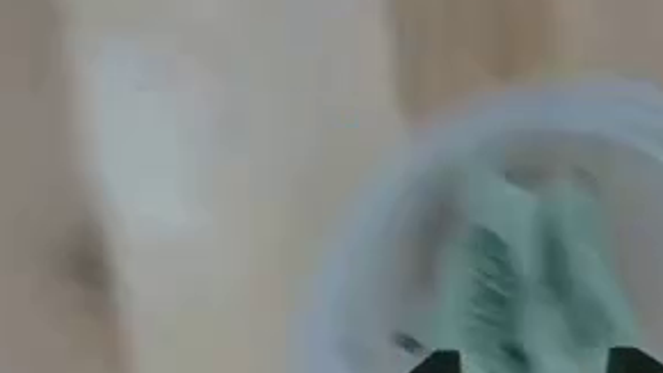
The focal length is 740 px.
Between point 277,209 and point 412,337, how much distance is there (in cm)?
5.4

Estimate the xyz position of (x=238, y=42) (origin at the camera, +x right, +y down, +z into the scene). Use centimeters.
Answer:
(-2.4, -3.9, 21.8)

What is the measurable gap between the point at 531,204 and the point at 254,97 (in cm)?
8.4

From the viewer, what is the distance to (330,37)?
216mm

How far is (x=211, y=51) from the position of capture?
21.9 cm

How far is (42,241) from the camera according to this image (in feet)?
0.746

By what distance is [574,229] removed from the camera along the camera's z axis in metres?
0.204

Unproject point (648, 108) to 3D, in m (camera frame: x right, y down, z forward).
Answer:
(0.092, -0.023, 0.207)

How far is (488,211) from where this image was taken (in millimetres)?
208

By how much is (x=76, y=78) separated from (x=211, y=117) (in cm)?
3.7

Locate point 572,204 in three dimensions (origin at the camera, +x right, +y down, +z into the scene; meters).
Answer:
(0.070, 0.005, 0.206)

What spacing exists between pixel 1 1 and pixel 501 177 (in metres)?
0.144

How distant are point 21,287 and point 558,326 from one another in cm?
15.4

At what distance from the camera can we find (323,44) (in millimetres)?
216

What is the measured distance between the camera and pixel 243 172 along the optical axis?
22.1cm

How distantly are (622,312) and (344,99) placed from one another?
10.2cm

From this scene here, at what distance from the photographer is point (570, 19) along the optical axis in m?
0.209

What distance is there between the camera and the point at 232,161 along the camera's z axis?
22.1 centimetres
